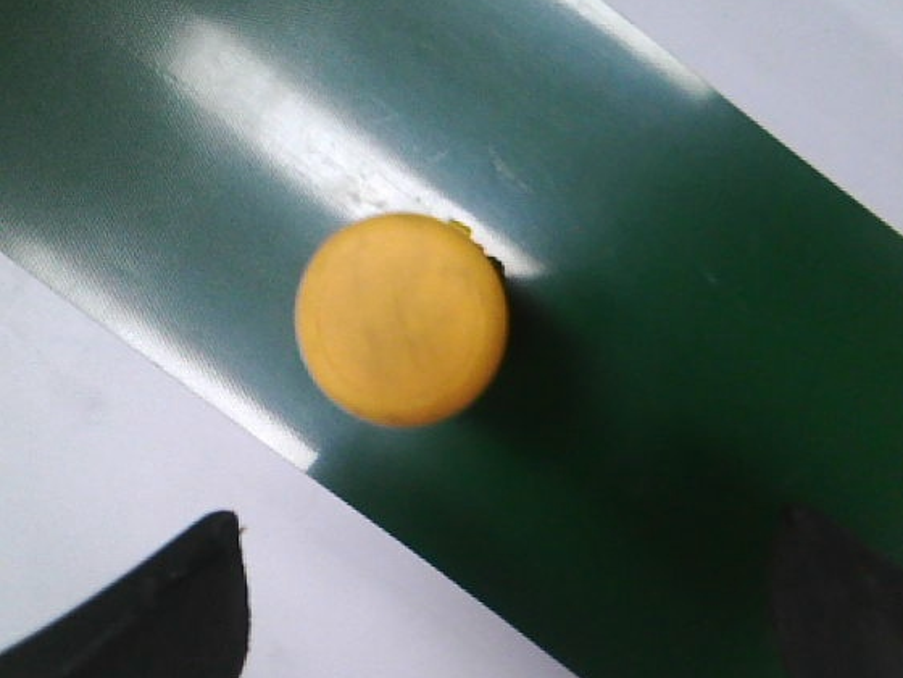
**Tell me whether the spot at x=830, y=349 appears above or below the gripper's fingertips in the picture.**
Above.

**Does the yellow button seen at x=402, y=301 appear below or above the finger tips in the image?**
Above.

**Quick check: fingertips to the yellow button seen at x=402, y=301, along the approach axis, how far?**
3.0 cm.

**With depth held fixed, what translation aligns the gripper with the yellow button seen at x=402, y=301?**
Left by 2.1 cm; up by 3.2 cm.

